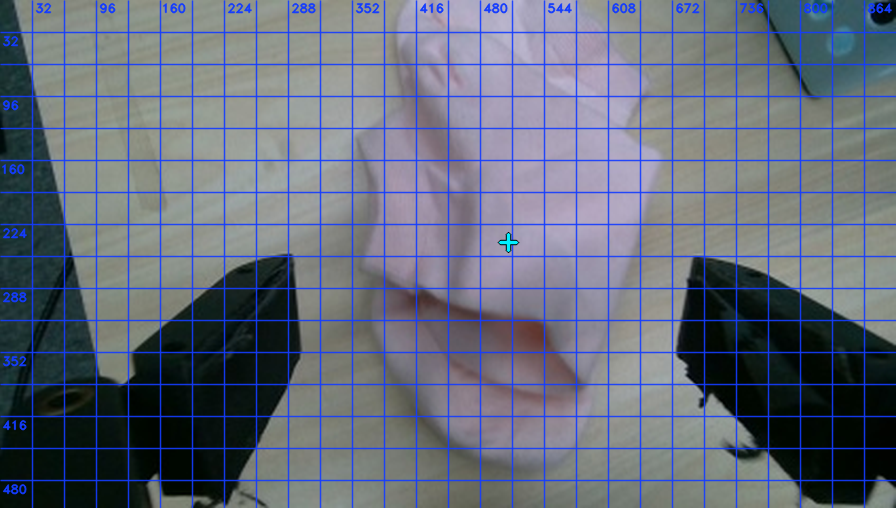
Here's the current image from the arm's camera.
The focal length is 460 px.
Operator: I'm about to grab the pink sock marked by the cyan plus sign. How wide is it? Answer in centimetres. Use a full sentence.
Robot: Edge to edge, the pink sock marked by the cyan plus sign spans 8 cm.
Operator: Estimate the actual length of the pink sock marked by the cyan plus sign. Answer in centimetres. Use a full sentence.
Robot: The length of the pink sock marked by the cyan plus sign is about 12 cm.
